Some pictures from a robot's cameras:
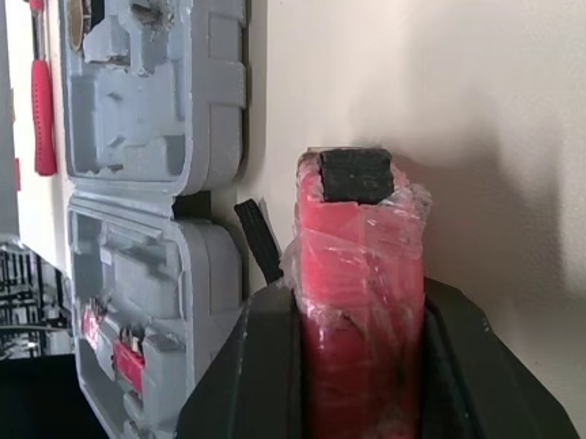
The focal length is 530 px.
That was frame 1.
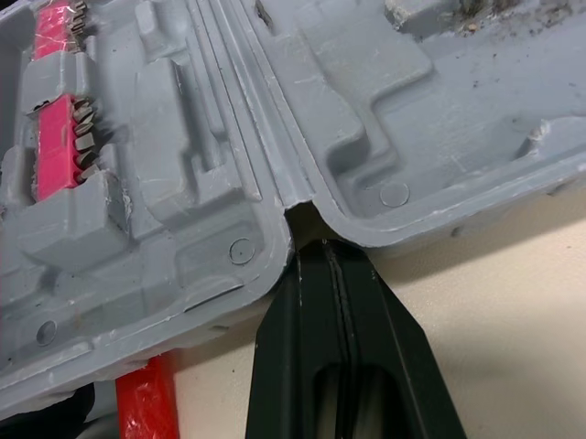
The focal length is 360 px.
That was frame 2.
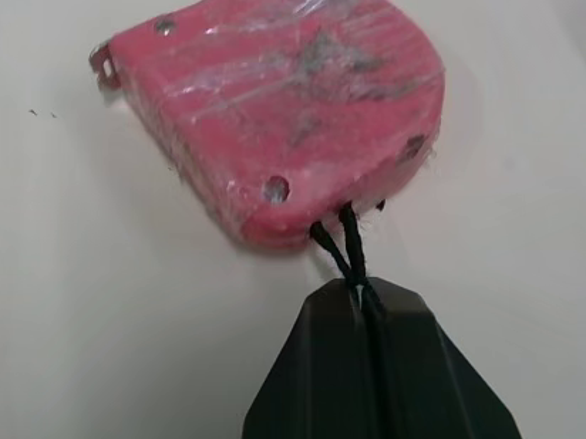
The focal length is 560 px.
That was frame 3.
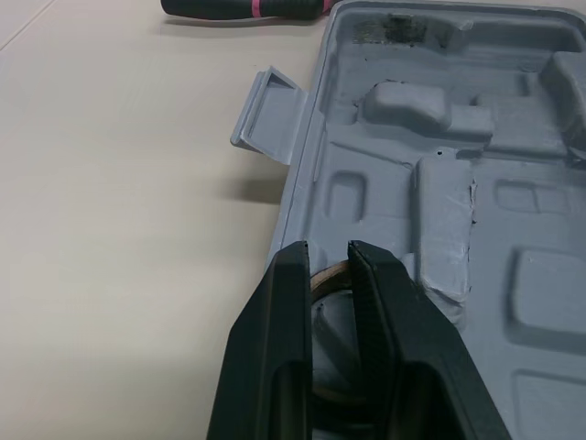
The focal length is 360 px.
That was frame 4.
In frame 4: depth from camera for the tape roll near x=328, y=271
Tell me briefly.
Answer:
Somewhere near 0.101 m.
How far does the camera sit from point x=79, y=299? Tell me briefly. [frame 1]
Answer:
The depth is 0.331 m.
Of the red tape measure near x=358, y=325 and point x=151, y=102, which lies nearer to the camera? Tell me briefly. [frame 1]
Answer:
The red tape measure near x=358, y=325 is closer to the camera.
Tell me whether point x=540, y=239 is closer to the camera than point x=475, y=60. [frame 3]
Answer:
Yes.
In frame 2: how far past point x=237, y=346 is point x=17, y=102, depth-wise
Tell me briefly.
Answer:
Around 0.065 m, I think.
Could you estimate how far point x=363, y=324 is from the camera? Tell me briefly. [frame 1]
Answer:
Point x=363, y=324 sits about 0.072 m away.
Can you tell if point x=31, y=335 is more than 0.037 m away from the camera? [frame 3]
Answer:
Yes.
